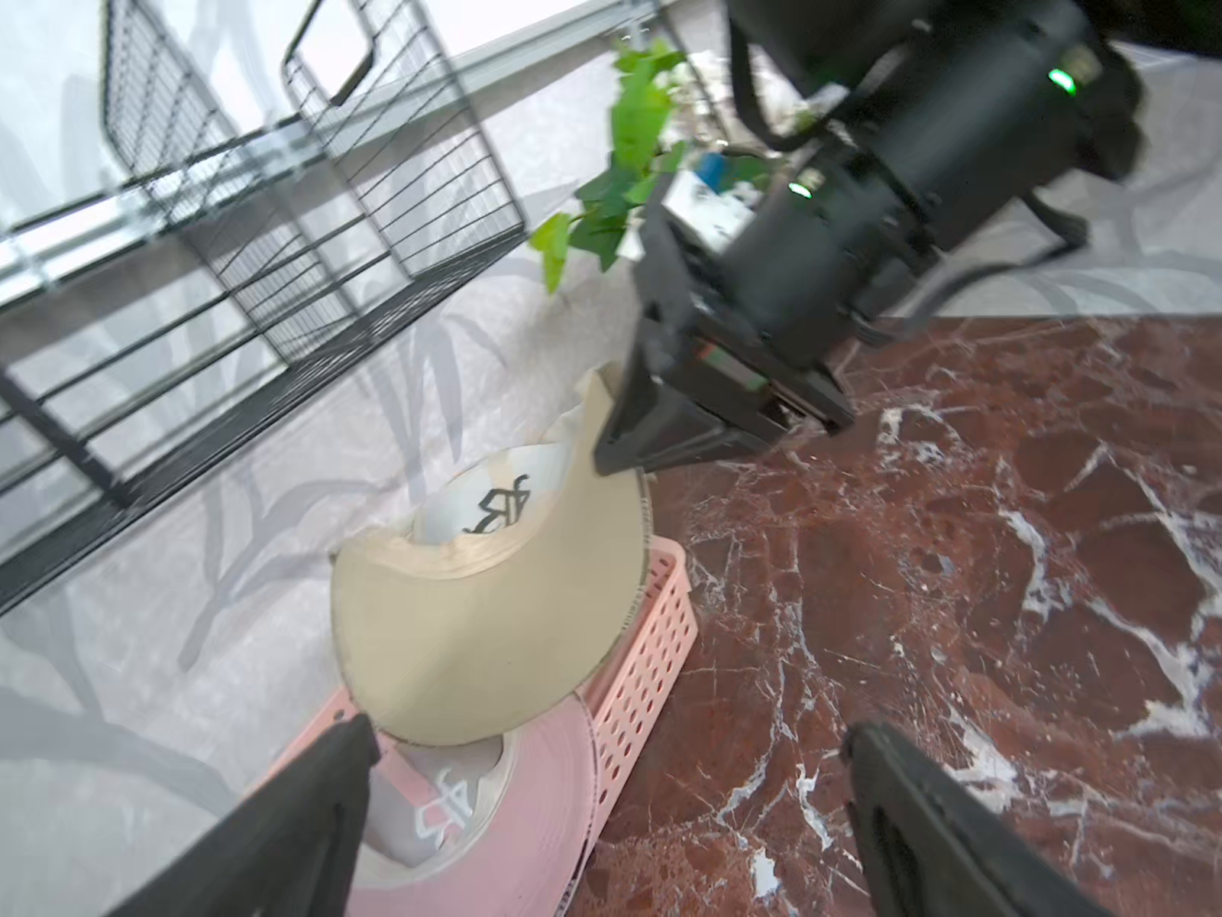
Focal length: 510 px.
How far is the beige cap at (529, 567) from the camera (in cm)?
24.4
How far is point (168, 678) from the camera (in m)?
0.404
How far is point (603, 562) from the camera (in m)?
0.240
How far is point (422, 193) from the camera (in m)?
0.508
